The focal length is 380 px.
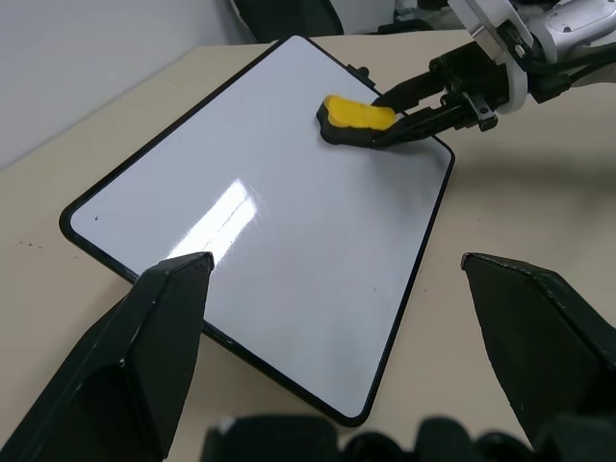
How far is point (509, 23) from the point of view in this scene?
23.1 cm

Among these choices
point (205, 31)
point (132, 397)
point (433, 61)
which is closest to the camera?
point (132, 397)

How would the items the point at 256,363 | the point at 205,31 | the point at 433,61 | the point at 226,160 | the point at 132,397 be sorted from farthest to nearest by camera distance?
the point at 205,31
the point at 433,61
the point at 226,160
the point at 256,363
the point at 132,397

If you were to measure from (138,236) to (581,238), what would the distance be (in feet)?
1.02

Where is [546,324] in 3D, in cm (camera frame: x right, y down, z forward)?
(4.5, 1.8, 7.0)

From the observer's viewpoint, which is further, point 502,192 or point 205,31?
point 205,31

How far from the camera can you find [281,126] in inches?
11.23

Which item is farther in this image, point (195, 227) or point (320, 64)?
point (320, 64)

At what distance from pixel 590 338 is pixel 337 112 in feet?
0.86

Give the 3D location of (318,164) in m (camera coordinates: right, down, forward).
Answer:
(0.008, -0.050, 0.285)

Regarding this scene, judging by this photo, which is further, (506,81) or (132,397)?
(506,81)

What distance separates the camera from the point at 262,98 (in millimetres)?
289

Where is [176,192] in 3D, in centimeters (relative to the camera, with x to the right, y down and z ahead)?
(-7.9, -2.3, 22.7)

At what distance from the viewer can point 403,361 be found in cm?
23.8

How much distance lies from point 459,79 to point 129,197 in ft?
0.81

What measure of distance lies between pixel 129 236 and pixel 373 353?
0.16 meters

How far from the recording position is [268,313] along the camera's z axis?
0.22 meters

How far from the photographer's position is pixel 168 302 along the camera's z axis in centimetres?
7.3

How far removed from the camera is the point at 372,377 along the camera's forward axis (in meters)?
0.23

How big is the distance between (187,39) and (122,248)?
30.38 inches

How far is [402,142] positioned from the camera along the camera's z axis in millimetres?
314

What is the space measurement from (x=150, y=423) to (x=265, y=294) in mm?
158

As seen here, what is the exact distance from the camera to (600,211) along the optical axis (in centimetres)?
29.9
